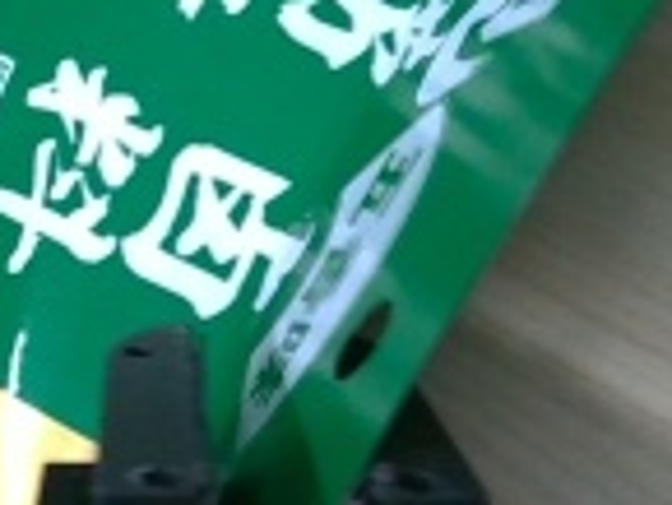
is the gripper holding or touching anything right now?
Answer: It appears to be gripping a green package with white characters on it.
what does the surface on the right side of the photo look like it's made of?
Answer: Wood or wood-look material
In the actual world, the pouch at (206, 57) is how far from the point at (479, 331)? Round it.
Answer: The straight-line distance between the pouch at (206, 57) and the point at (479, 331) is 5 cm.
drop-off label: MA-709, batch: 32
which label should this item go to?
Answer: MA-709
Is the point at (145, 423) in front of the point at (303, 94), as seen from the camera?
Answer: yep
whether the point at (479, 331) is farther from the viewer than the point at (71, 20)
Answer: nope
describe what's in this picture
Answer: A close-up, blurry view of a shiny green package with large white East Asian characters and a small dark oval hole near its edge, with black gripper fingers at the bottom and a light brown wood-look surface behind it.
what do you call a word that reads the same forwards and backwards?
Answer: It's called a palindrome.
